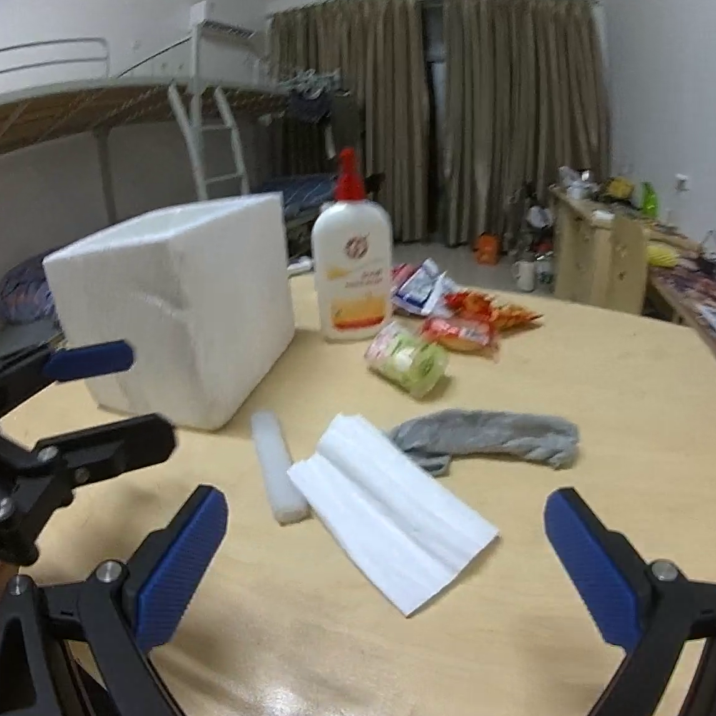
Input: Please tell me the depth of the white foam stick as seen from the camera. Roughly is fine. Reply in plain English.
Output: About 9 inches from the camera.
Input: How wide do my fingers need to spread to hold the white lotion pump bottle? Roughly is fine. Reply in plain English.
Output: Maybe 3 inches.
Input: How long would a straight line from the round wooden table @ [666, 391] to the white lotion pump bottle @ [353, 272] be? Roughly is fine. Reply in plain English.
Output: roughly 14 inches
